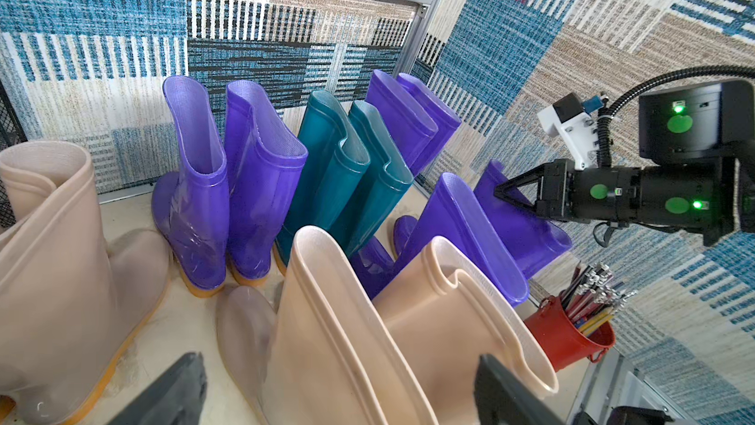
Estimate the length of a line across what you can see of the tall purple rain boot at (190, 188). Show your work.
True size ≈ 28.7 cm
Endpoints: (190, 78), (190, 291)
Size in the image = 291 − 78 = 213 px
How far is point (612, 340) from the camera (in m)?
0.50
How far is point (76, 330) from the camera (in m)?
0.28
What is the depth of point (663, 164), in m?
0.30
